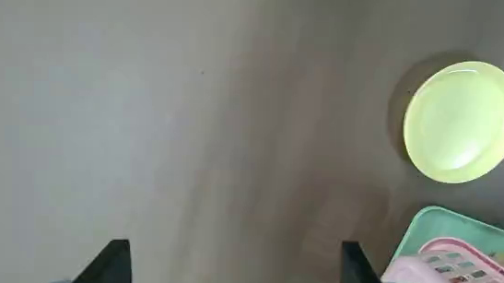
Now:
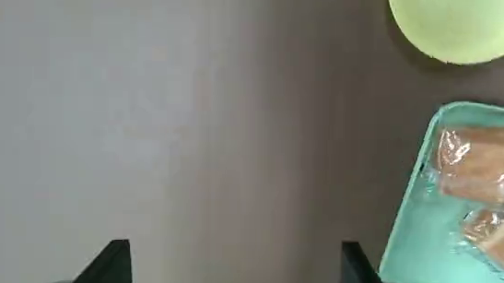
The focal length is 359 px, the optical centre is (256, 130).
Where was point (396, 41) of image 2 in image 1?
[402, 157]
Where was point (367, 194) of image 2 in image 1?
hidden
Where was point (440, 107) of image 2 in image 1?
[422, 208]
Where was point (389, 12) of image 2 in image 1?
[401, 138]
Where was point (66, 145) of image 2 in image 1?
[145, 187]
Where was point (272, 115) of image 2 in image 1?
[307, 193]
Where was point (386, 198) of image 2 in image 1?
[373, 268]
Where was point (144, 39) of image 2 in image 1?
[231, 122]
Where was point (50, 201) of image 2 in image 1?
[114, 229]
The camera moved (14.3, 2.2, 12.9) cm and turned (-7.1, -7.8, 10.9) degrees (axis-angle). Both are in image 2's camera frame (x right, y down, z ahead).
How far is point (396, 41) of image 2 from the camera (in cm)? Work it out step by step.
In image 1: (402, 157)
Lens distortion: small
Corrected for the turn = (402, 157) rotated by (7.1, 7.8, -10.9) degrees = (461, 78)
Parallax in x = 461 − 396 = 65 px
Pixels from centre = 461 − 256 = 205 px
Depth = (focal length × move right − pixels from centre × move ahead) / parallax = (359 × 14.3 − 205 × 12.9) / 65 = (5133.7 − 2644.5) / 65 = 2489.2 / 65 = 38.3 cm
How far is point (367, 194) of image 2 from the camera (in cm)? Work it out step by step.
In image 1: hidden, so can't triangulate
Depth by eye ≈ 44.1 cm
